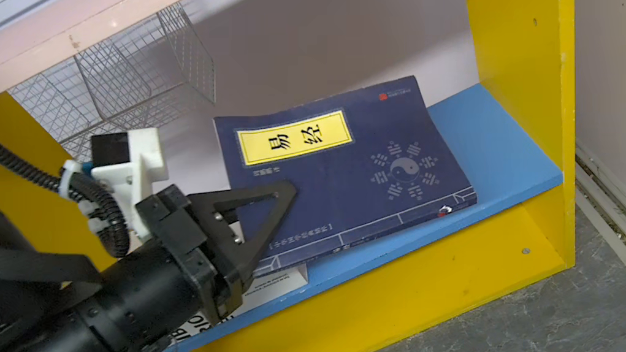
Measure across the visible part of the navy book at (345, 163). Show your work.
Actual size: about 12.8 cm
Edge pixels: (327, 98), (367, 240)
Size in the image = sqrt((367 - 327)^2 + (240 - 98)^2) = 148 px
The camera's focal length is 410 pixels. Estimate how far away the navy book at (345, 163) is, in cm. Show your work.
Depth = focal length * actual size / size in the image = 410 * 12.8 / 148 = 35.5 cm
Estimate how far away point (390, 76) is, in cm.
68.2
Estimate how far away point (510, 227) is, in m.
0.538
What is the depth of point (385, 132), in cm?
35.9
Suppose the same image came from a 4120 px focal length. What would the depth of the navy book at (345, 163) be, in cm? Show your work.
Depth = focal length * actual size / size in the image = 4120 * 12.8 / 148 = 356.3 cm
